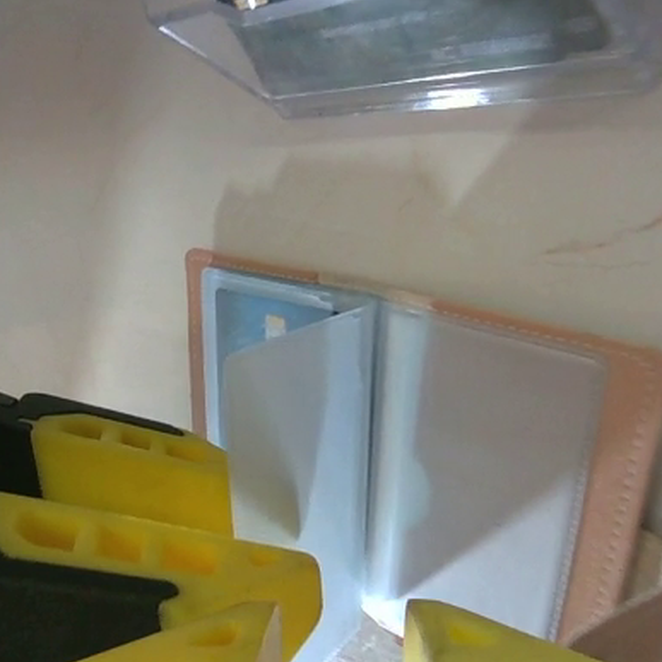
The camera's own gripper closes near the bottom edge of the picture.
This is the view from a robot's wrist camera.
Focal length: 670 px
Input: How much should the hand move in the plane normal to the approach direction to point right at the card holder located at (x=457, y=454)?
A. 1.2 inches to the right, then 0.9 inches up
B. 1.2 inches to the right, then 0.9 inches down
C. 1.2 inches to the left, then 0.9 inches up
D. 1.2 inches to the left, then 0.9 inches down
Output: B
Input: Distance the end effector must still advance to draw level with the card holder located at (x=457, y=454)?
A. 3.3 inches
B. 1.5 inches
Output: A
